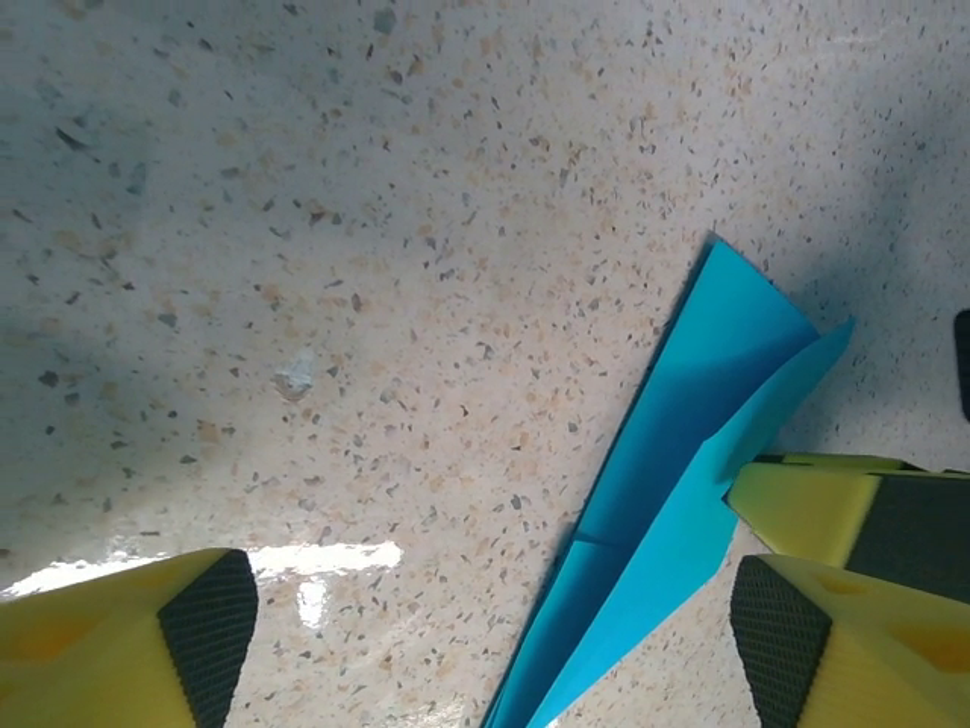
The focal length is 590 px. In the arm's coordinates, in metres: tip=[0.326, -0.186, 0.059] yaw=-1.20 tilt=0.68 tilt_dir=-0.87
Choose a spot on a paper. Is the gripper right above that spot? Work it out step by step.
Paper: at (743, 357)
Going straight down, the gripper lands at: (359, 470)
Gap right in the picture ≈ 0.144 m
Gap up in the picture ≈ 0.005 m
Picture right, in the arm's axes = (cos(yaw), sin(yaw)) = (cos(-1.20), sin(-1.20)) = (0.362, -0.932)
Picture up, in the arm's axes = (-sin(yaw), cos(yaw)) = (0.932, 0.362)
Move = gap right * picture right + gap up * picture up = 0.144 * (0.362, -0.932) + 0.005 * (0.932, 0.362) = (0.057, -0.132) m
New position = tip + move = (0.326, -0.186) + (0.057, -0.132) = (0.383, -0.318) m
Distance to move = sqrt(0.057^2 + (-0.132)^2) = 0.144 m
Lined up (within 0.02 m)? 0.144 >= 0.02, so no
